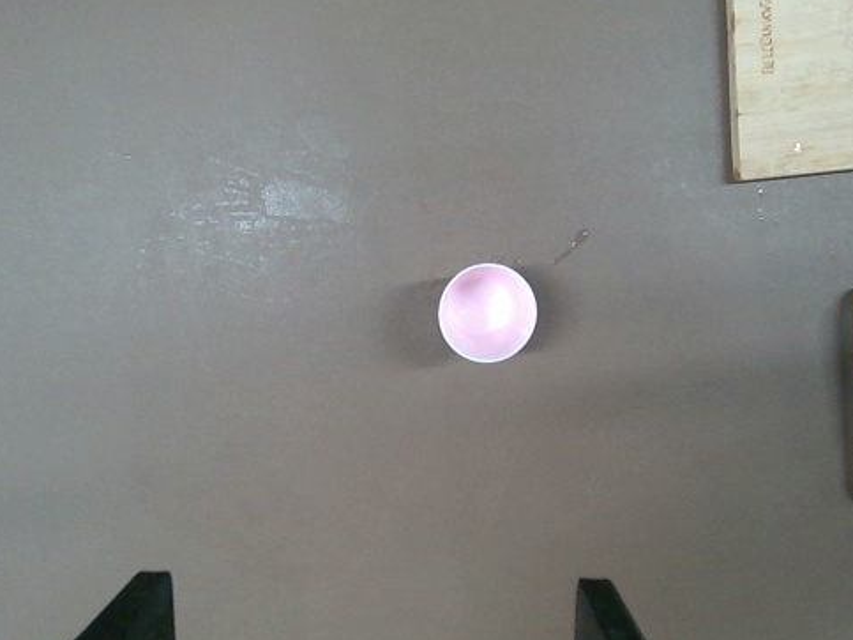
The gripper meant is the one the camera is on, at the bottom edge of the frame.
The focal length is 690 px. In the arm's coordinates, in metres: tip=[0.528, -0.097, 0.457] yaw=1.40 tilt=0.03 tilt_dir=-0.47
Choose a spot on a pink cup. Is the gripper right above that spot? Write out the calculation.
Pink cup: pixel (490, 310)
Where the gripper would land: (412, 366)
Error right in the image ≈ 0.066 m
Error up in the image ≈ 0.052 m
Image right, in the arm's axes = (cos(yaw), sin(yaw)) = (cos(1.40), sin(1.40)) = (0.170, 0.985)
Image up, in the arm's axes = (-sin(yaw), cos(yaw)) = (-0.985, 0.170)
Move = error right × image right + error up × image up = 0.066 × (0.170, 0.985) + 0.052 × (-0.985, 0.170) = (-0.040, 0.074) m
Goal = tip + move = (0.528, -0.097) + (-0.040, 0.074) = (0.488, -0.023) m
Length of the move = √((-0.040)² + 0.074²) = 0.084 m
Lined up (within 0.02 m)? 0.084 ≥ 0.02, so no
